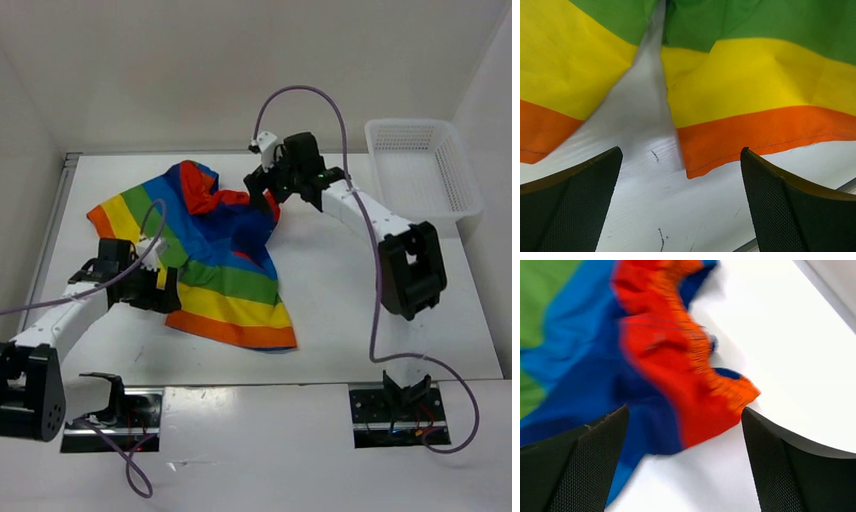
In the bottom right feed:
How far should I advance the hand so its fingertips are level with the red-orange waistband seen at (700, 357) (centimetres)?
around 8.5 cm
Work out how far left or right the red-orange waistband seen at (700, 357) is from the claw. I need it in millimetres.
13 mm to the right
